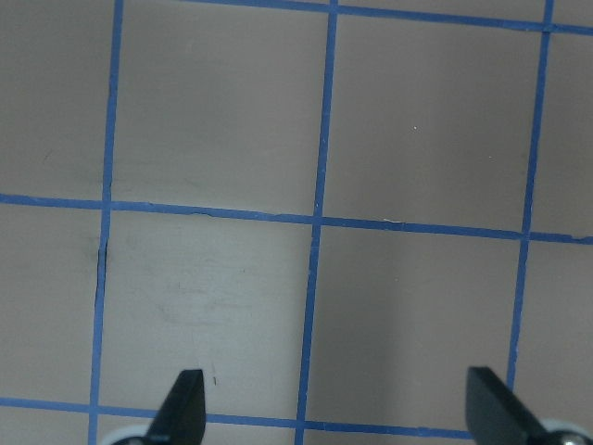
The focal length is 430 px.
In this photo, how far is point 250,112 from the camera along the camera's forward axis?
487 mm

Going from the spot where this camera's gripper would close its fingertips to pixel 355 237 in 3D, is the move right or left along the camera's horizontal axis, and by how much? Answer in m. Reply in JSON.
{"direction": "right", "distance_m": 0.051}

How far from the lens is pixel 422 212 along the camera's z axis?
19.44 inches

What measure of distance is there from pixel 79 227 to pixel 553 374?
0.58m

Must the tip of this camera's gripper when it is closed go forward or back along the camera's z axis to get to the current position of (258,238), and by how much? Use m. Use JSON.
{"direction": "forward", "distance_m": 0.332}

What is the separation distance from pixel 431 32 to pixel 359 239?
0.814 feet

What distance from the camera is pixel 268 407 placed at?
500mm

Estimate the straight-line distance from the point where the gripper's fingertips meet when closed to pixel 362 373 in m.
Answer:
0.36

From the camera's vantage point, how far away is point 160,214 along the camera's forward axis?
490mm

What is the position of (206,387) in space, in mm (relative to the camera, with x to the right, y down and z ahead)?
(-110, 192, 498)

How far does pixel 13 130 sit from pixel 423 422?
0.58 m

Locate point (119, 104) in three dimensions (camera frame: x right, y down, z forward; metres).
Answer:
(-0.204, -0.133, 0.484)

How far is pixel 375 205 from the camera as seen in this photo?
19.40 inches

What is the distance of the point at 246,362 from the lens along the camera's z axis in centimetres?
49.8

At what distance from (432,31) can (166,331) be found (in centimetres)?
45.8

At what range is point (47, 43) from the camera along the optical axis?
48.0 cm

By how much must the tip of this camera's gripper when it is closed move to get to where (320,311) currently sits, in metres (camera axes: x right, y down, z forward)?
(0.011, 0.046, 0.336)

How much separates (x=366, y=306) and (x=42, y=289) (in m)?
0.37

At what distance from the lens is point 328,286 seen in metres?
0.49

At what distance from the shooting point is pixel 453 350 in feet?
1.64

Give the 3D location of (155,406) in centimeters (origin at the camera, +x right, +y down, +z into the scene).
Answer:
(-16.9, 21.5, 49.9)

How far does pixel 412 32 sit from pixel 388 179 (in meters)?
0.17
